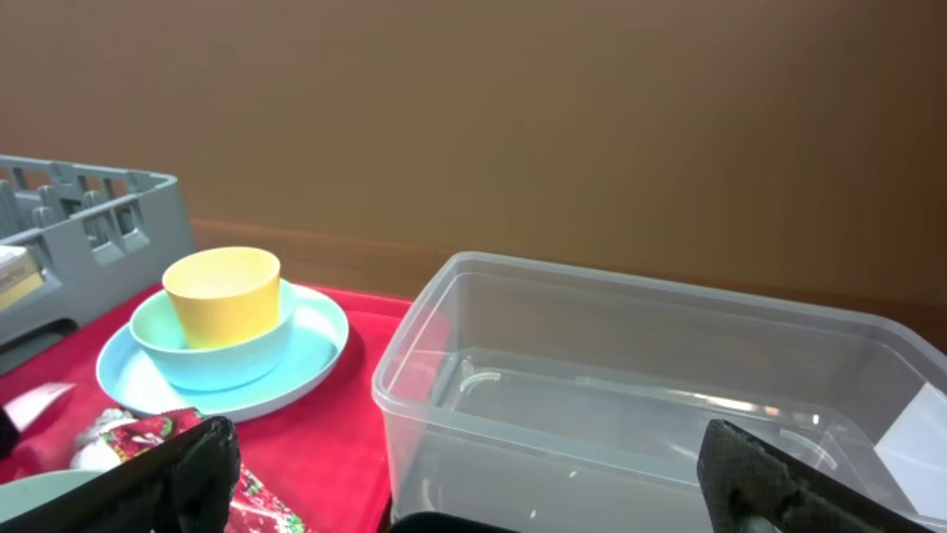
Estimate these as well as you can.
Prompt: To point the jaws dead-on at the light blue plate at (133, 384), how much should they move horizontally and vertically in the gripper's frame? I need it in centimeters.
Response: 24.9 cm left / 15.5 cm down

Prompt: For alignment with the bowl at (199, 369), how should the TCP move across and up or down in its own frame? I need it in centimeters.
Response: 18.5 cm left / 12.8 cm down

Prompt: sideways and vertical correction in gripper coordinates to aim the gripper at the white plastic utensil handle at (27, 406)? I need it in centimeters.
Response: 30.6 cm left / 15.4 cm down

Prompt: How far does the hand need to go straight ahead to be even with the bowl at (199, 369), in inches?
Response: about 7.6 in

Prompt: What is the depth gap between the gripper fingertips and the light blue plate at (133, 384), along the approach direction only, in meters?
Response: about 0.209 m

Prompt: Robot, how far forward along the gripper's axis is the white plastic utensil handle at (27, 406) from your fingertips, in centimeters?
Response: about 18.4 cm

